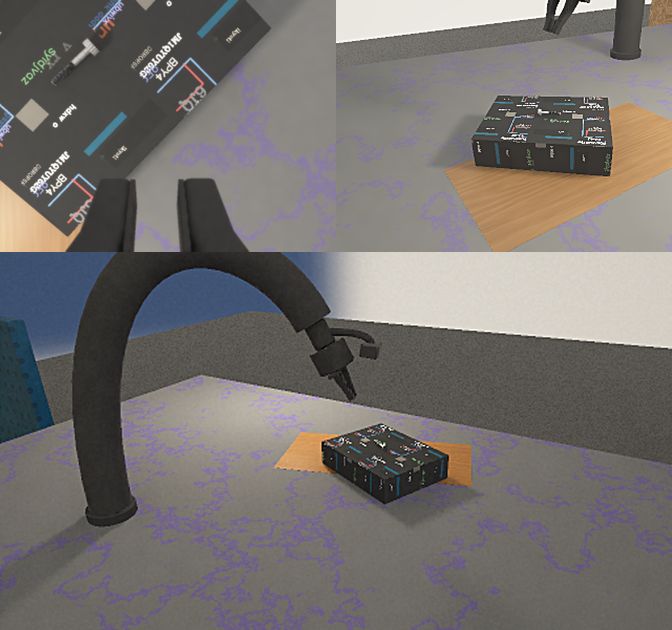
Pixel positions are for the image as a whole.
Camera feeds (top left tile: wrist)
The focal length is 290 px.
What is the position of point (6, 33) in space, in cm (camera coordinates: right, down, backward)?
(-11.2, -6.4, -19.6)

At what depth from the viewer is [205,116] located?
27.1 cm

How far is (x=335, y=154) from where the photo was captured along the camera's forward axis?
286 millimetres

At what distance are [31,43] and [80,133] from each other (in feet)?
0.24

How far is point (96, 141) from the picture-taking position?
211 mm

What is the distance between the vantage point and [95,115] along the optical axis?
0.683 feet

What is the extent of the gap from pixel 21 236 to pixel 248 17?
11.01 inches

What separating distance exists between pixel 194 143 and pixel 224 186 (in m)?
0.05

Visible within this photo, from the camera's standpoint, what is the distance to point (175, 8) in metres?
0.20

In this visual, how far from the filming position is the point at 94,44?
201 millimetres

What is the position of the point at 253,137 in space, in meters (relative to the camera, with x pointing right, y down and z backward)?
(0.082, 0.011, -0.278)

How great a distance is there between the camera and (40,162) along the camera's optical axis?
0.688 feet

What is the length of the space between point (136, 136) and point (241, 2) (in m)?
0.12

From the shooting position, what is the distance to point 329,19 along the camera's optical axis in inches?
10.54

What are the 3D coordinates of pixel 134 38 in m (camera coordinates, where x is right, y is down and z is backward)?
(-0.024, -0.062, -0.203)

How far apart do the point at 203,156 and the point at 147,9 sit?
0.14 m

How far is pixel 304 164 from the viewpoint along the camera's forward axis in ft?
0.94
